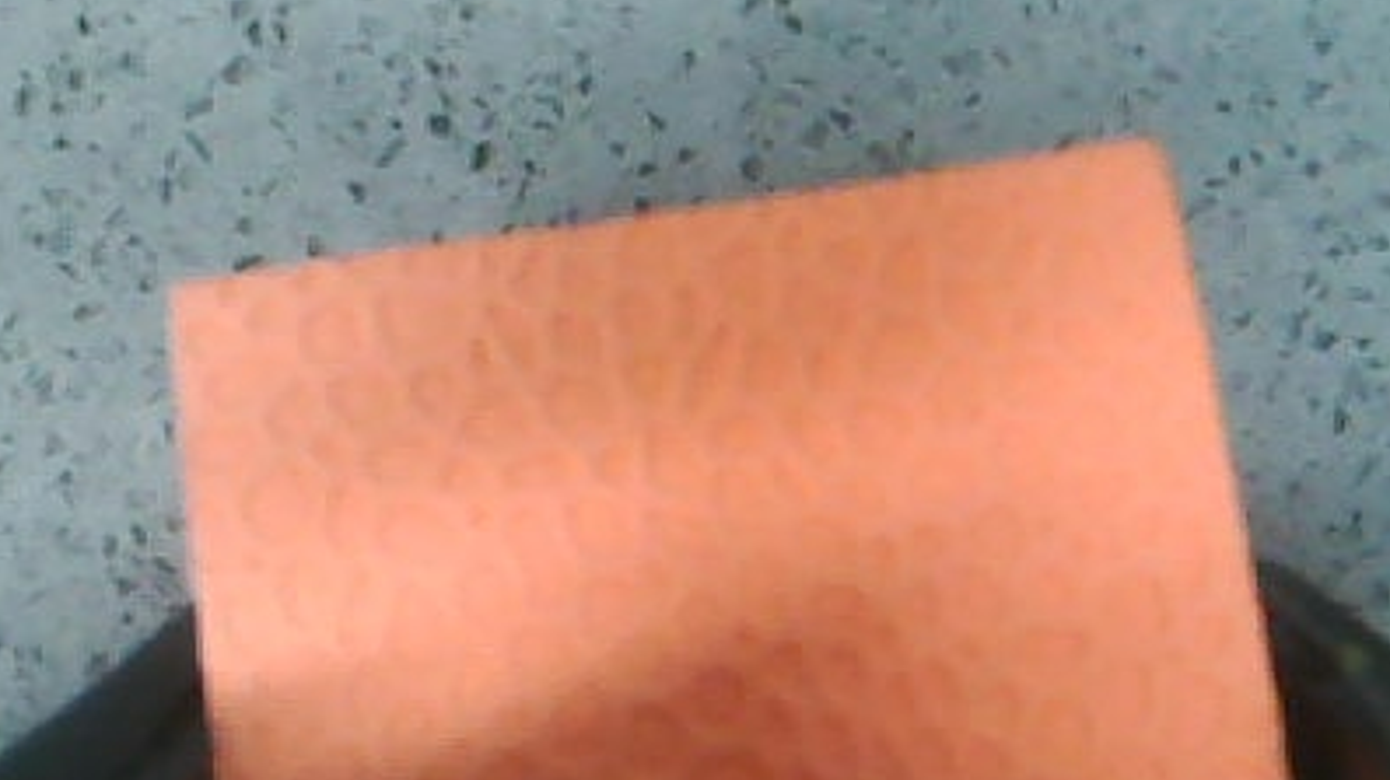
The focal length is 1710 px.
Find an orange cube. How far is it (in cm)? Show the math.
Position in the image: (716, 645)
Edges: (213, 741), (1268, 670)
Apparent span = sqrt((1268 - 213)^2 + (741 - 670)^2) = 1057 px
Real span: about 5.8 cm
Distance = focal length * real span / apparent span = 1710 * 5.8 / 1057 = 9.4 cm
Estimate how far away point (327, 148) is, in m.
0.166
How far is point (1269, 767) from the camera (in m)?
0.095
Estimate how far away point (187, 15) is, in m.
0.169
